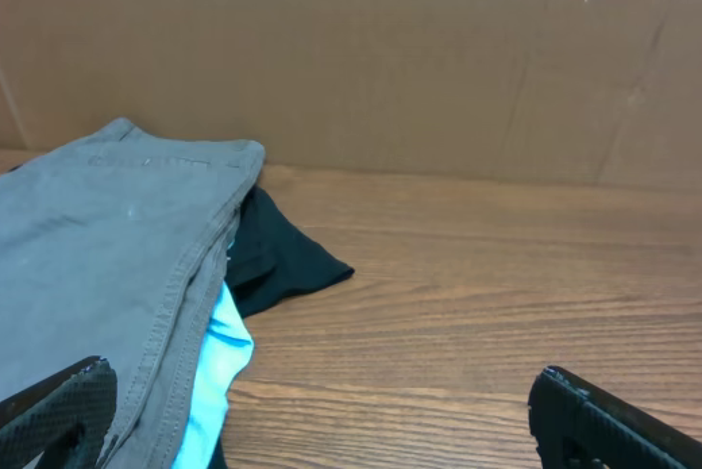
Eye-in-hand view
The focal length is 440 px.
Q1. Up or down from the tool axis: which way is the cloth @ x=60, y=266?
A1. It's down.

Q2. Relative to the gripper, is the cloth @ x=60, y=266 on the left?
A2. yes

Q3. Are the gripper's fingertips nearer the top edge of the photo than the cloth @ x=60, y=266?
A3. No.

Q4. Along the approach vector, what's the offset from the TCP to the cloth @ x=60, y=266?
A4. I'd say 21.0 cm.

